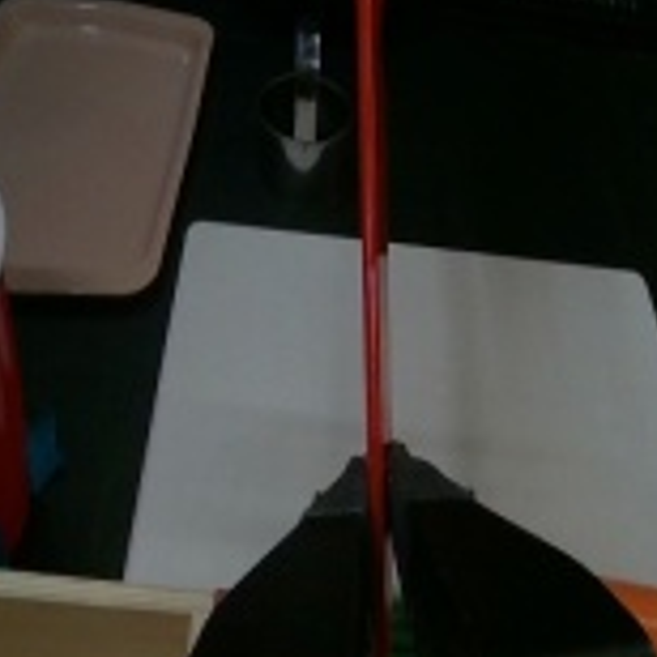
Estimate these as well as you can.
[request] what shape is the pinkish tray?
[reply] It looks like a rectangle with rounded corners and a raised rim.
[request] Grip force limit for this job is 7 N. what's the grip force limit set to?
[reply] 7 N
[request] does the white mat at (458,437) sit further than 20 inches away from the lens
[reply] No
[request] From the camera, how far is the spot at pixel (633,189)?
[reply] 19.5 inches
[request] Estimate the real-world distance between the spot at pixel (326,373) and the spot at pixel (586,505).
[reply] 5.9 inches
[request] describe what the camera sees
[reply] A dark gripper holds a thin red object over a white board on a dark surface, with a pinkish tray and a metal cup with a handle-like piece nearby.
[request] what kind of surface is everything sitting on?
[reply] The items are on a dark, nearly black tabletop.
